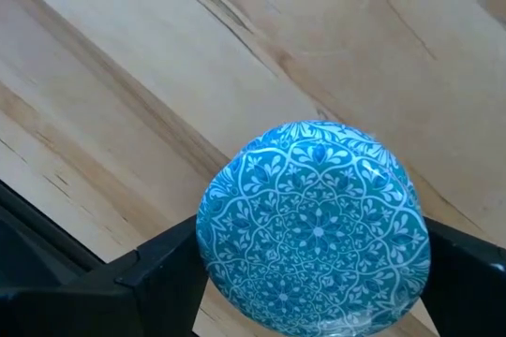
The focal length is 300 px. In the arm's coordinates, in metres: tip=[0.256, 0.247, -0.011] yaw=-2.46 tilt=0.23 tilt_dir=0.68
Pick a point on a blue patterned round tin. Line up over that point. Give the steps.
Blue patterned round tin: at (312, 233)
Spot straight below the gripper: (313, 219)
Offset right in the image ≈ 0.003 m
Offset up in the image ≈ 0.015 m, ignoring height (the point only appears below the landing spot because of the viewpoint)
Image right, in the arm's axes = (cos(yaw), sin(yaw)) = (cos(-2.46), sin(-2.46)) = (-0.777, -0.630)
Image up, in the arm's axes = (-sin(yaw), cos(yaw)) = (0.630, -0.777)
Move = offset right * image right + offset up * image up = 0.003 * (-0.777, -0.630) + 0.015 * (0.630, -0.777) = (0.007, -0.014) m
Target = tip + move = (0.256, 0.247) + (0.007, -0.014) = (0.263, 0.233) m
Length of the move = sqrt(0.007^2 + (-0.014)^2) = 0.016 m
Lined up to begin with (within 0.02 m)? 0.016 < 0.02, so yes
